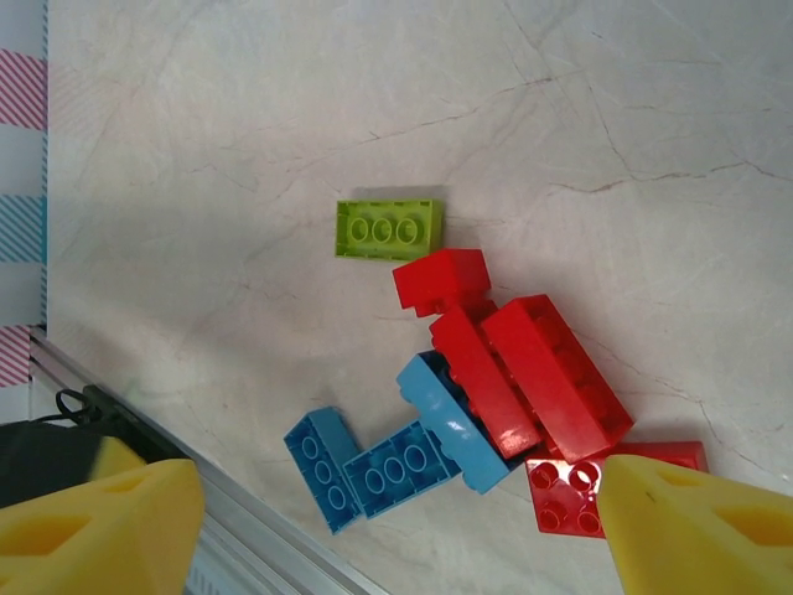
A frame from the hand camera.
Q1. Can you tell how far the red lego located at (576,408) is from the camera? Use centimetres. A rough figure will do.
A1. 18 centimetres

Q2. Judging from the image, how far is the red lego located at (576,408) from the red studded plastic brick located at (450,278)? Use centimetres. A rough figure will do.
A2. 7 centimetres

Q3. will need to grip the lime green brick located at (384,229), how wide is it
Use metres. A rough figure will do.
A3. 0.03 metres

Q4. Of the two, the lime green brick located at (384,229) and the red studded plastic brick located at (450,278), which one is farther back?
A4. The lime green brick

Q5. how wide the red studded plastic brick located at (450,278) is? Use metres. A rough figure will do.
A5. 0.03 metres

